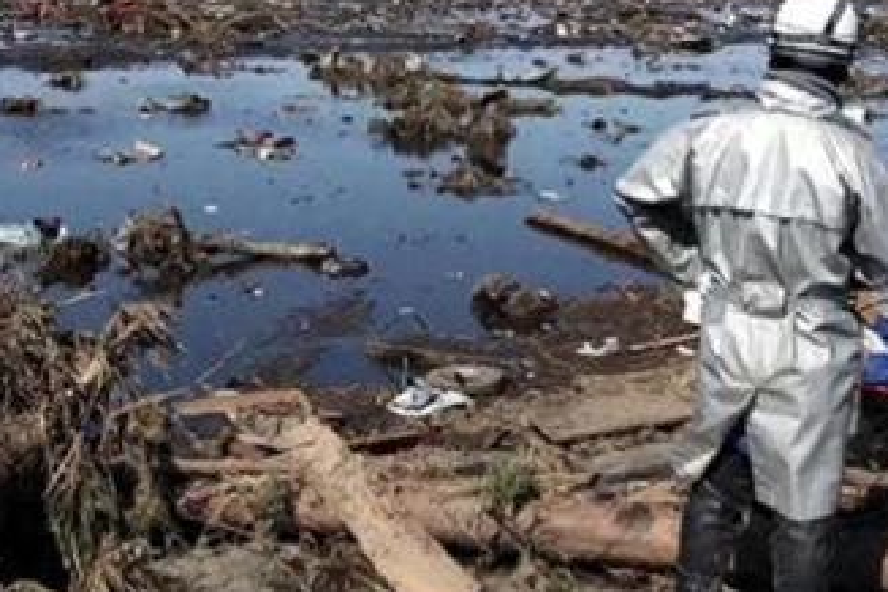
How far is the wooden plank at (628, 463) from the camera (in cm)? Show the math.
Edges: (590, 470), (678, 458)
Real span ≈ 36.7 cm
Span in the image = √((678 − 590)² + (470 − 458)²) = 89 px
Focal length ≈ 1420 px
Depth = focal length × real span ÷ span in the image = 1420 × 36.7 ÷ 89 = 585.6 cm
